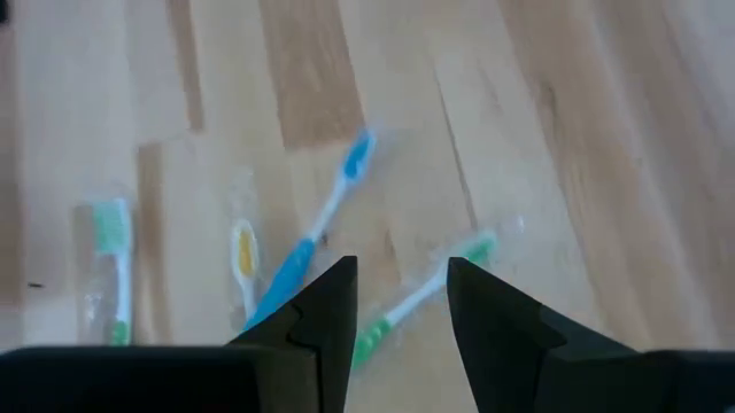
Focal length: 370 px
Where does the green toothbrush at column 476, row 250 sit, left or right, with respect to the gripper? Answer: right
what sideways move puts the gripper in line with the blue toothbrush at column 287, row 282 in m? Use signs: + is right. Answer: -0.051
how far is the blue toothbrush at column 287, row 282 off the gripper line vertically in the hand cam
[m] Positive means up. Answer: -0.045
